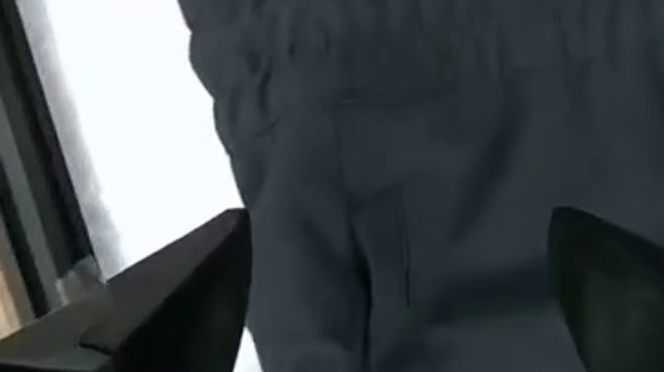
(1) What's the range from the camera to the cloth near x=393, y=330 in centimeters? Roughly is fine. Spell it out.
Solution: eighteen centimetres
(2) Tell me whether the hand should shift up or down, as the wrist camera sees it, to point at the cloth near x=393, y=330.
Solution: down
